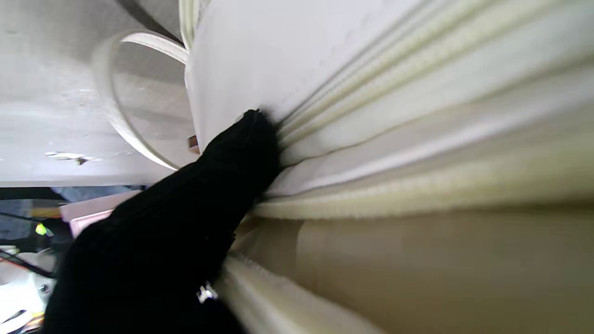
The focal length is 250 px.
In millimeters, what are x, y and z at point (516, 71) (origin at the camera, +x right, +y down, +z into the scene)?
(43, -20, 48)

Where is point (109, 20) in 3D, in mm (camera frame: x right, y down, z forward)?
(-108, -93, 149)

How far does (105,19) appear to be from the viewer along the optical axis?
0.15m

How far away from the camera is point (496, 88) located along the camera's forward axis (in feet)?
0.17

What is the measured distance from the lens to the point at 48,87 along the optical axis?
0.723 feet

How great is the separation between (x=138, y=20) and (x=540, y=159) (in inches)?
7.72

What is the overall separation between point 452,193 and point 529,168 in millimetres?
13

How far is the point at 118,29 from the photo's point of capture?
15.8 cm

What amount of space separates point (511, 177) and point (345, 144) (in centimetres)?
3.9

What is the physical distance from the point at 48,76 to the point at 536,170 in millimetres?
299

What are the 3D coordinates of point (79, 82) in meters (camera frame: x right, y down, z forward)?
(-0.183, -0.082, 0.217)

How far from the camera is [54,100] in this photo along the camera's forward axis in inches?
9.62

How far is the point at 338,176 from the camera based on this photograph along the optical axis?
0.236 ft

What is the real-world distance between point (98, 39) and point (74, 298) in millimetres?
183

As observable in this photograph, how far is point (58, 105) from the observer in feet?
0.83

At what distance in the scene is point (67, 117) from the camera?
0.28 metres

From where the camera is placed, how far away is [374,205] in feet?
0.21
